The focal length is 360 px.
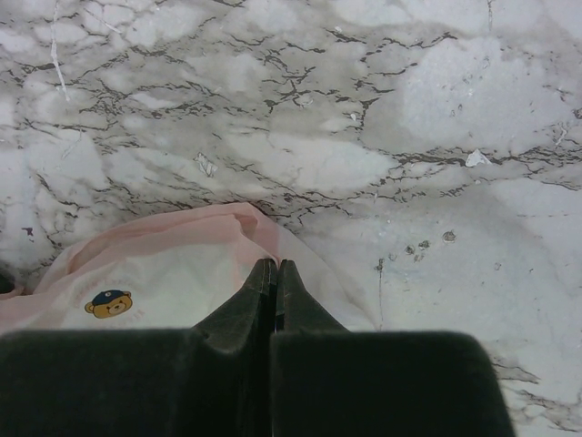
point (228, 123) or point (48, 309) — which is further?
point (48, 309)

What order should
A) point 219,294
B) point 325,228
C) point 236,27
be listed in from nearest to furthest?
point 236,27
point 325,228
point 219,294

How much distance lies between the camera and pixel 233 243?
18.3cm

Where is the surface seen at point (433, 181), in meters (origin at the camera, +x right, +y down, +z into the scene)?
(0.063, -0.018, 0.161)

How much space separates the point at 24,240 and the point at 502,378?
0.279 meters

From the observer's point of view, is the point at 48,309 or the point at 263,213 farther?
the point at 48,309

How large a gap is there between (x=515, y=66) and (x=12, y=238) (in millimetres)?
267

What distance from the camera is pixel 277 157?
166 millimetres

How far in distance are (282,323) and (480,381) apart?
54 mm

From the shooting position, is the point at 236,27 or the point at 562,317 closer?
the point at 236,27

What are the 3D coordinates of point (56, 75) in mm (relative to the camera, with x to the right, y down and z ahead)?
(-111, -68, 165)

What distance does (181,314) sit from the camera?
0.203 meters

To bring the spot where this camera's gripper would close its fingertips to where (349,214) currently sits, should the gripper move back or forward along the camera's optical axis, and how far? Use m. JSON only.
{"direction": "forward", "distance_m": 0.022}

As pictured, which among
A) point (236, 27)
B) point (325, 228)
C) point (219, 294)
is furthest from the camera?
point (219, 294)

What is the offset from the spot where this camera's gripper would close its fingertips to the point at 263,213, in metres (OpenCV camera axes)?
(-0.009, -0.023, 0.027)

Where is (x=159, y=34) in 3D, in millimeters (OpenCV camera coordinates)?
(-58, -81, 153)

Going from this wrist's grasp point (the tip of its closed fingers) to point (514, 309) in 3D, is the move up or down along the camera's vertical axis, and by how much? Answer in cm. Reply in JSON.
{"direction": "down", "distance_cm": 2.5}

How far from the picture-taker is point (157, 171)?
17.6cm

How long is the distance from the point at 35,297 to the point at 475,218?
9.41 inches

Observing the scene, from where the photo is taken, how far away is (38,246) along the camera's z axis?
0.201m

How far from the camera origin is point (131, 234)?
18.7 centimetres

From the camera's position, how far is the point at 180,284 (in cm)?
19.5

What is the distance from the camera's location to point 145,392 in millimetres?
30

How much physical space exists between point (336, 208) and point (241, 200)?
47mm

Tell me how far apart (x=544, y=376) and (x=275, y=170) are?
181 millimetres

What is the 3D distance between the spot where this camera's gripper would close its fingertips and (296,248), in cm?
3.1

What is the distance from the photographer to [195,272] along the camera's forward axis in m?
0.192
